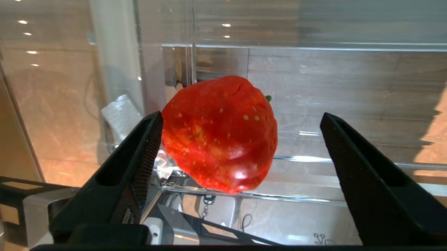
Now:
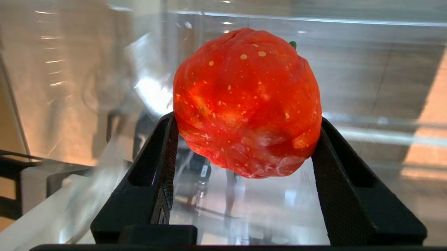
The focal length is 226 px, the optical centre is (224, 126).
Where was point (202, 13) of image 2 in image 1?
[194, 45]
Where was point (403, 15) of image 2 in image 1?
[419, 41]
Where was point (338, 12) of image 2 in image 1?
[345, 40]
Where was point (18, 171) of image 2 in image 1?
[20, 199]
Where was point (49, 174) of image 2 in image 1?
[50, 202]
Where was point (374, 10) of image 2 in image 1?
[386, 36]
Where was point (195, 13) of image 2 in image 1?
[184, 45]
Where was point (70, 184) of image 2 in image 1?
hidden
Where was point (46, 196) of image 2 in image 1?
[49, 223]
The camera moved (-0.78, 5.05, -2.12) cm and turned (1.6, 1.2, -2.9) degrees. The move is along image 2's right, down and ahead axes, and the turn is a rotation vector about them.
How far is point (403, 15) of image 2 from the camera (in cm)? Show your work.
Match in image 1: (419, 41)
Lens distortion: small
Without the rotation = (419, 41) rotated by (-1.6, -1.2, 2.9) degrees = (413, 59)
Disparity in y = 59 - 15 = 44 px
Pixels from centre = 59 - 126 = -67 px
Depth = (focal length * move down - pixels from centre * move ahead) / disparity = (226 * 5.05 - (-67) * (-2.12)) / 44 = (1141.3 - 142.04) / 44 = 999.26 / 44 = 22.7 cm
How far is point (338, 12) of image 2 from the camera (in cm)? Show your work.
Match in image 1: (345, 40)
Lens distortion: small
Without the rotation = (345, 40) rotated by (-1.6, -1.2, 2.9) degrees = (342, 54)
Disparity in y = 54 - 12 = 42 px
Pixels from centre = 54 - 126 = -72 px
Depth = (focal length * move down - pixels from centre * move ahead) / disparity = (226 * 5.05 - (-72) * (-2.12)) / 42 = (1141.3 - 152.64) / 42 = 988.66 / 42 = 23.5 cm
